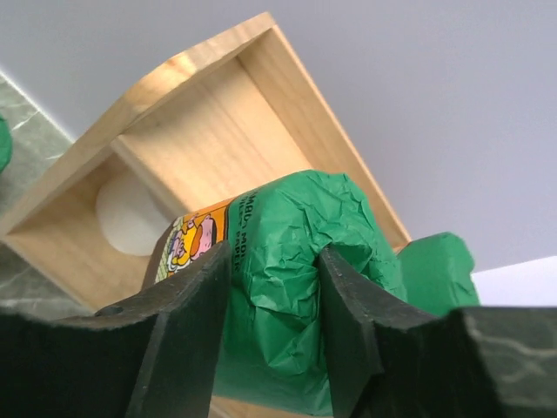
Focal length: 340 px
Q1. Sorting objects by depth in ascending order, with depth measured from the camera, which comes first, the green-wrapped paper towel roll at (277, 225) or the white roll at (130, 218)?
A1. the green-wrapped paper towel roll

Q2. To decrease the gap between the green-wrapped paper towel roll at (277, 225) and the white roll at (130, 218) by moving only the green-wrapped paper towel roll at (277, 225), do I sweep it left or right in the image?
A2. left

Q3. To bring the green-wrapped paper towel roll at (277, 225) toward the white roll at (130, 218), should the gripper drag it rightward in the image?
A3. no

